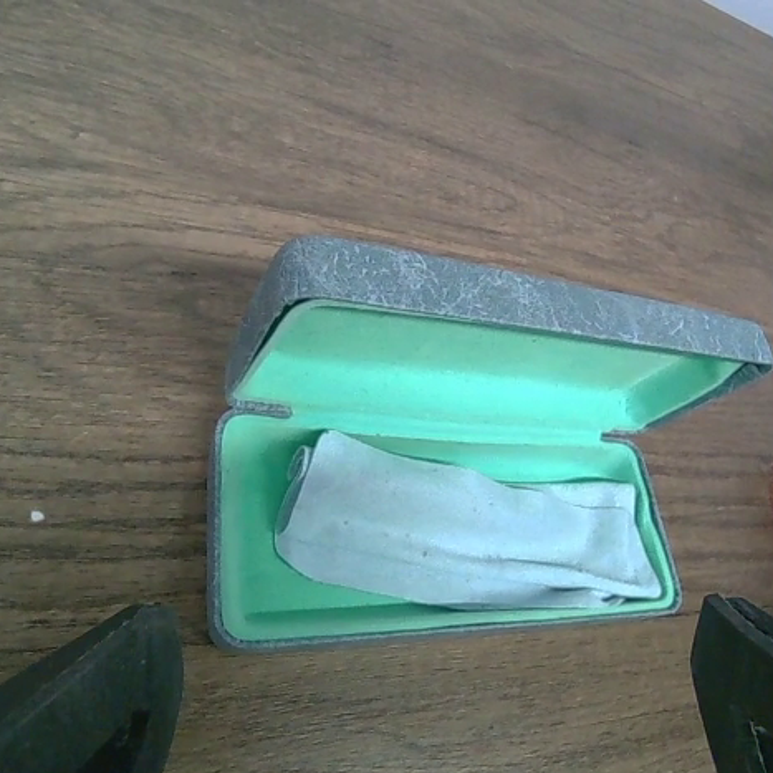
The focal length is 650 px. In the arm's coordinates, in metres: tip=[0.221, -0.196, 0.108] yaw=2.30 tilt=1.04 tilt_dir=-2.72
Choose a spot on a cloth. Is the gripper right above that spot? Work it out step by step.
Cloth: at (373, 520)
Where the gripper would land: (267, 703)
Error right in the image ~ 0.023 m
Error up in the image ~ 0.050 m
Image right, in the arm's axes = (cos(yaw), sin(yaw)) = (cos(2.30), sin(2.30)) = (-0.666, 0.746)
Image up, in the arm's axes = (-sin(yaw), cos(yaw)) = (-0.746, -0.666)
Move = error right * image right + error up * image up = 0.023 * (-0.666, 0.746) + 0.050 * (-0.746, -0.666) = (-0.053, -0.016) m
New position = tip + move = (0.221, -0.196) + (-0.053, -0.016) = (0.168, -0.212) m
Length of the move = sqrt((-0.053)**2 + (-0.016)**2) = 0.055 m
Lined up (within 0.02 m)? 0.055 >= 0.02, so no
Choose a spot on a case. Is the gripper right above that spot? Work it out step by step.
Case: at (513, 376)
Where the gripper would land: (267, 703)
Error right in the image ~ 0.064 m
Error up in the image ~ 0.102 m
Image right, in the arm's axes = (cos(yaw), sin(yaw)) = (cos(2.30), sin(2.30)) = (-0.666, 0.746)
Image up, in the arm's axes = (-sin(yaw), cos(yaw)) = (-0.746, -0.666)
Move = error right * image right + error up * image up = 0.064 * (-0.666, 0.746) + 0.102 * (-0.746, -0.666) = (-0.119, -0.020) m
New position = tip + move = (0.221, -0.196) + (-0.119, -0.020) = (0.102, -0.216) m
Length of the move = sqrt((-0.119)**2 + (-0.020)**2) = 0.121 m
Lined up (within 0.02 m)? 0.121 >= 0.02, so no
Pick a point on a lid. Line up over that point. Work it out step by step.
Lid: at (358, 330)
Where the gripper would land: (267, 703)
Error right in the image ~ 0.002 m
Error up in the image ~ 0.089 m
Image right, in the arm's axes = (cos(yaw), sin(yaw)) = (cos(2.30), sin(2.30)) = (-0.666, 0.746)
Image up, in the arm's axes = (-sin(yaw), cos(yaw)) = (-0.746, -0.666)
Move = error right * image right + error up * image up = 0.002 * (-0.666, 0.746) + 0.089 * (-0.746, -0.666) = (-0.068, -0.058) m
New position = tip + move = (0.221, -0.196) + (-0.068, -0.058) = (0.153, -0.254) m
Length of the move = sqrt((-0.068)**2 + (-0.058)**2) = 0.089 m
Already lined up (within 0.02 m)? 0.089 >= 0.02, so no
